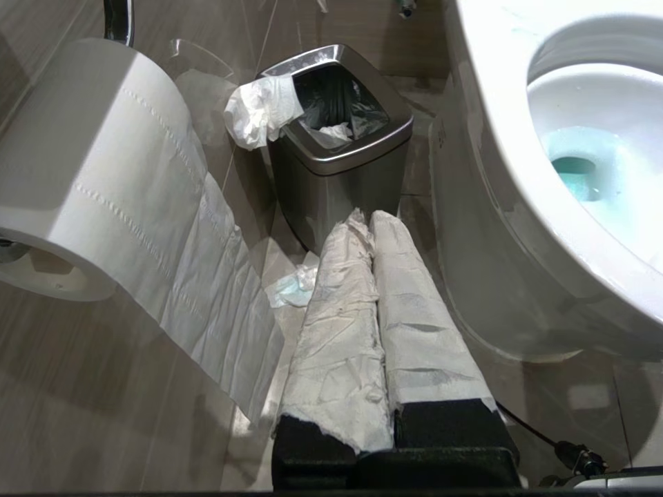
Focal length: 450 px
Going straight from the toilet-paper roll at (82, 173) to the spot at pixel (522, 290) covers 51.7 cm.
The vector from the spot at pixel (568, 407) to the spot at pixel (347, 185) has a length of 49.1 cm.
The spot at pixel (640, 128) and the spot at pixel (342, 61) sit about 43.8 cm from each other.
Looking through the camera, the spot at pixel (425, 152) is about 102.0 cm away.
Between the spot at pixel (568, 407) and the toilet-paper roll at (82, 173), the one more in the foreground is the toilet-paper roll at (82, 173).
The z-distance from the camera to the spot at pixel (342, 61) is 72.2 cm.
